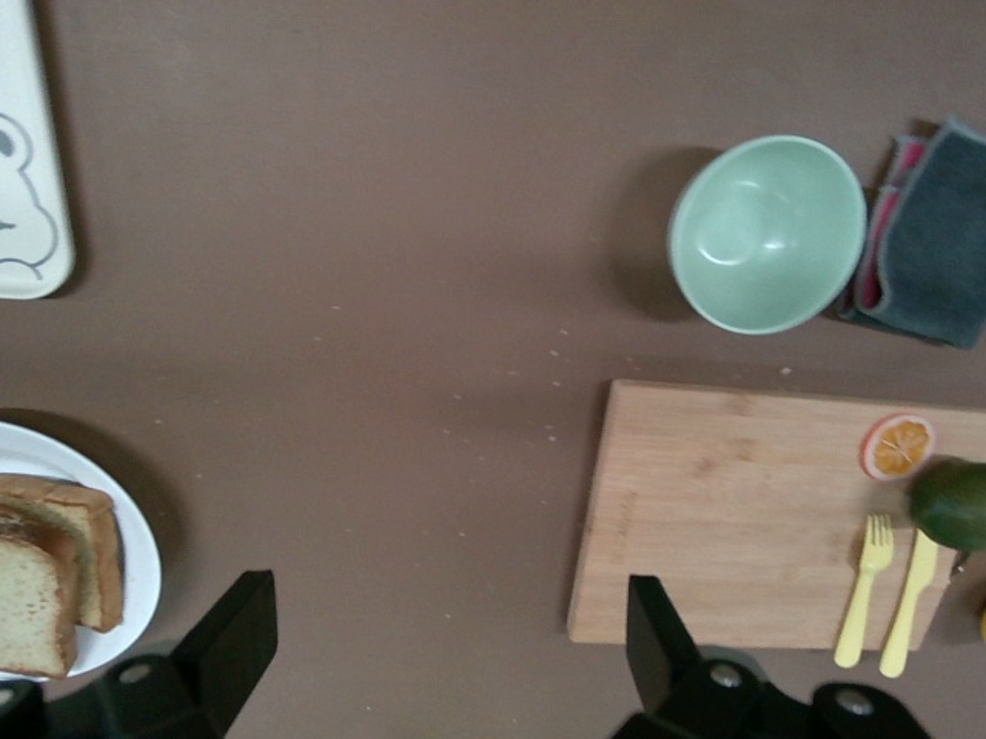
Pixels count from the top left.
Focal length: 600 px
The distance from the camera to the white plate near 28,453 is 0.410 m.
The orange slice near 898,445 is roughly 0.060 m across.
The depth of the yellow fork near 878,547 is 0.486 m.
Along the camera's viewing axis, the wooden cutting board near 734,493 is 0.471 m out.
